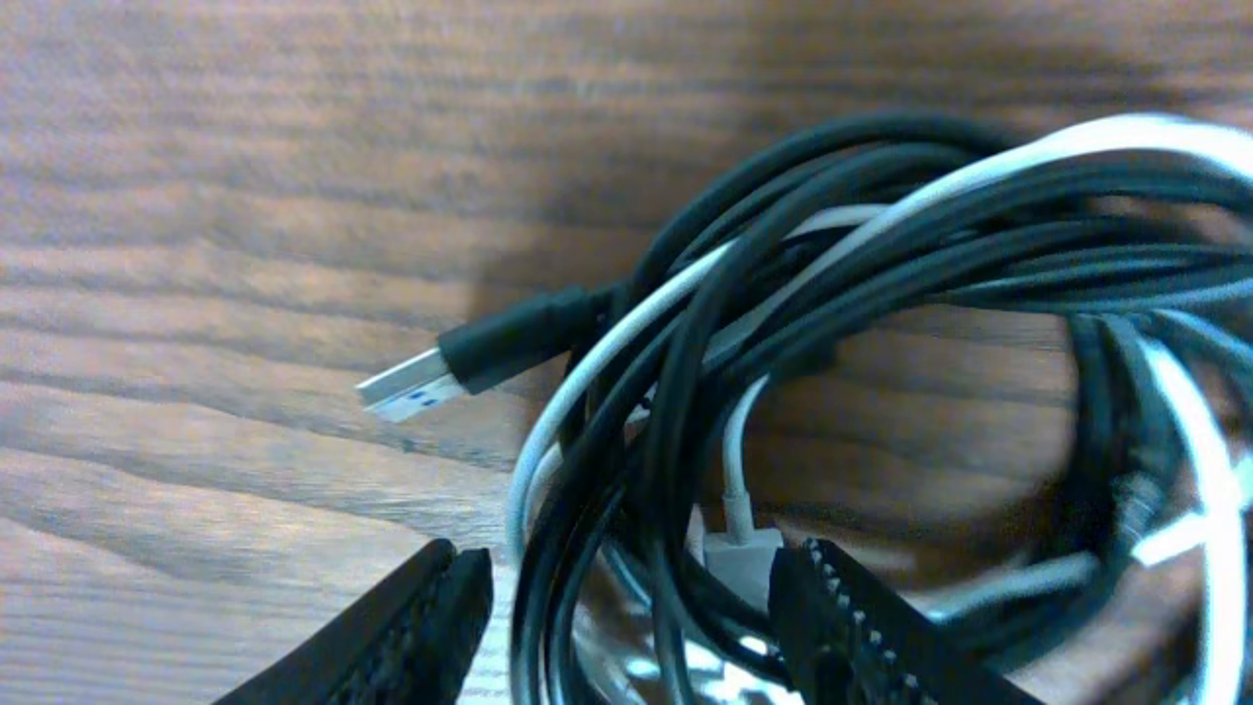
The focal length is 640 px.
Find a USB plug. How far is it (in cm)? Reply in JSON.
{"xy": [421, 382], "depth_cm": 11.4}
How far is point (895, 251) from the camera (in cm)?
9.5
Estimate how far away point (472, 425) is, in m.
0.122
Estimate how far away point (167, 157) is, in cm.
12.6
